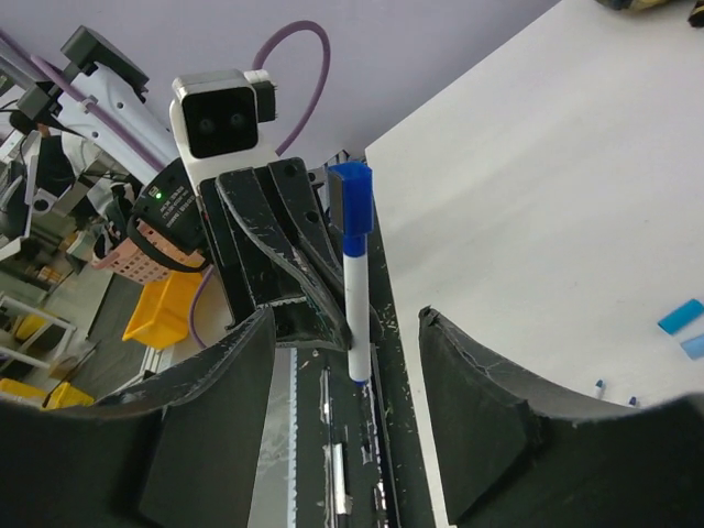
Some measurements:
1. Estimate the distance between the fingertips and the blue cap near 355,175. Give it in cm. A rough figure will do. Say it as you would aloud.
five centimetres
